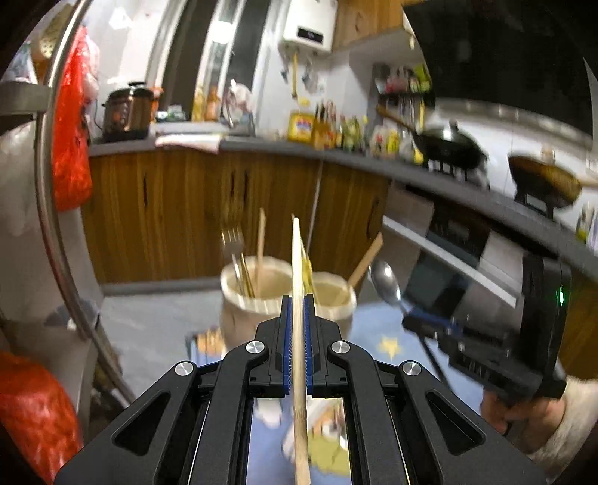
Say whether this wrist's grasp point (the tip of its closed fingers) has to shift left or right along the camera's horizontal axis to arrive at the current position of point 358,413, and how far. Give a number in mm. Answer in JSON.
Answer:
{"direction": "right", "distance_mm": 16}

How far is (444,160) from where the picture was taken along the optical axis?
2.437ft

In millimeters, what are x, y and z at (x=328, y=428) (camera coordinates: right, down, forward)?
(35, 223, 216)

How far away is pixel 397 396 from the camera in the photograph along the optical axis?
0.203 feet

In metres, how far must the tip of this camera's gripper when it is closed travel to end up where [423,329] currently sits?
0.129

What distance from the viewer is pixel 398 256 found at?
0.710 m

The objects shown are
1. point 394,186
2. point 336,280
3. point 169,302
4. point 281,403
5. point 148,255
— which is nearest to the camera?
point 281,403

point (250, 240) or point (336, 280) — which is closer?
point (336, 280)

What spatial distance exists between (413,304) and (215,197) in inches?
35.82

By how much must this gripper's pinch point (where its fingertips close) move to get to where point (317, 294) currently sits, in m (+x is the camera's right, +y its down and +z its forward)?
(0.024, 0.031, 0.181)

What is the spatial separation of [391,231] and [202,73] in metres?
1.603

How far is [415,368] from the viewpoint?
65 mm

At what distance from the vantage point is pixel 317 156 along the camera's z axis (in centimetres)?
105.2

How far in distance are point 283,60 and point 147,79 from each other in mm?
940

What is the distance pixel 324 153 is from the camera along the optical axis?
102.5 centimetres

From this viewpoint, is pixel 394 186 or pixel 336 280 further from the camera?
pixel 394 186

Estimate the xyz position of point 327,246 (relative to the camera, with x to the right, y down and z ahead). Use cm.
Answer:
(13.6, 0.0, 112.0)

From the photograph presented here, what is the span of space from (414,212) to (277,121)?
1.174 metres

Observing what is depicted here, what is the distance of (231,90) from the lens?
1011 millimetres

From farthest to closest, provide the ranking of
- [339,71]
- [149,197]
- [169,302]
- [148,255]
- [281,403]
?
[339,71], [169,302], [148,255], [149,197], [281,403]

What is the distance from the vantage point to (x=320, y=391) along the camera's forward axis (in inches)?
2.64

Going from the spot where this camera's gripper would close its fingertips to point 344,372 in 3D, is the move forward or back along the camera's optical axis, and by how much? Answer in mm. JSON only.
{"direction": "back", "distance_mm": 59}

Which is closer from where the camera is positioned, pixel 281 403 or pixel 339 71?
pixel 281 403

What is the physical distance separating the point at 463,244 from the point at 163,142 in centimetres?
109.2

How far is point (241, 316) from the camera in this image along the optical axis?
0.204 meters

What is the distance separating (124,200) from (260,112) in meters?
1.035

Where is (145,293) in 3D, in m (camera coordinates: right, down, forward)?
(-0.834, 0.252, 1.024)
